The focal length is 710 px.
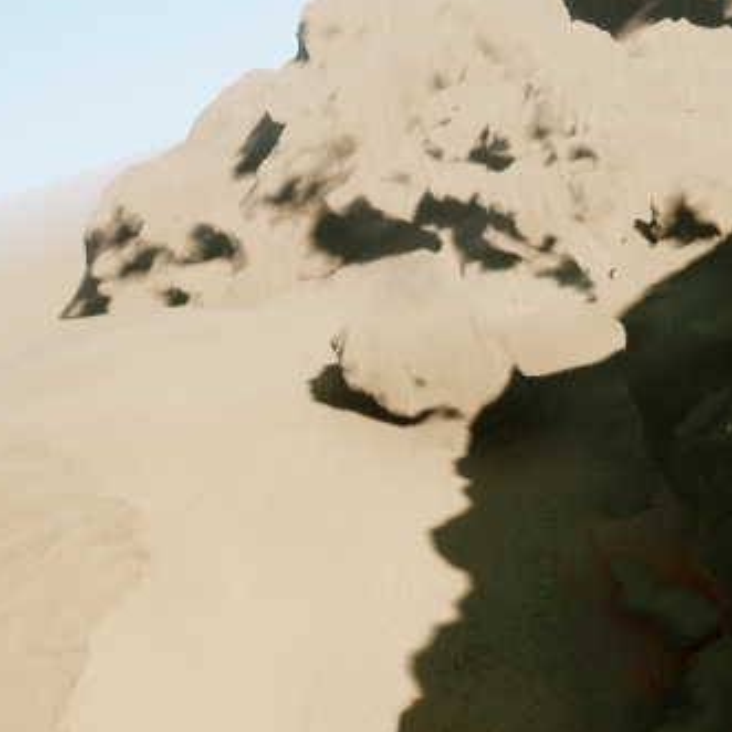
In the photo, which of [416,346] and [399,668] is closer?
[399,668]

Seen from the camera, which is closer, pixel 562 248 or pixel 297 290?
pixel 562 248

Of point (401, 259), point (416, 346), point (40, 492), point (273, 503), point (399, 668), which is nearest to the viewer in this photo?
point (399, 668)

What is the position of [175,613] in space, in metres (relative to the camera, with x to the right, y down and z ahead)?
(-6.18, 8.04, 21.65)

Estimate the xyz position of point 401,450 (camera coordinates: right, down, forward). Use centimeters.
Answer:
(147, 412, 3420)

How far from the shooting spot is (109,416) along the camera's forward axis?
122 feet

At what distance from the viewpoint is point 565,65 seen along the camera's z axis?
199ft

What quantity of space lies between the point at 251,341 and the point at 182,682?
1286 inches

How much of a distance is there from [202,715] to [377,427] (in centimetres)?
1935

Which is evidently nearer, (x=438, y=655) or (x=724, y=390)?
(x=724, y=390)

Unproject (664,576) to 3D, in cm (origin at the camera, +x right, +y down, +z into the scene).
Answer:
(875, 641, 2246)

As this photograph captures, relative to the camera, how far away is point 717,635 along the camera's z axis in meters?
19.8

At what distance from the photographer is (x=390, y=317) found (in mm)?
40145

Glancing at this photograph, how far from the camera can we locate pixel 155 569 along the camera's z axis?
78.2 feet

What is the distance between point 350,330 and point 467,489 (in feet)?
37.6

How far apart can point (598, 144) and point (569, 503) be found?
32752 millimetres

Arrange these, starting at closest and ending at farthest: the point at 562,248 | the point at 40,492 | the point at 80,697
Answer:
the point at 80,697
the point at 40,492
the point at 562,248

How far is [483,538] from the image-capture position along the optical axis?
28.1 m

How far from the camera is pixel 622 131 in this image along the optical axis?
53436 mm

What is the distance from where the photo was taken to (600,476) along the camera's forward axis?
3118 cm

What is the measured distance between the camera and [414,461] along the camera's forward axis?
3324 centimetres

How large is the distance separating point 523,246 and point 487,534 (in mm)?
30312

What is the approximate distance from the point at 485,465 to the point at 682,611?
12945mm
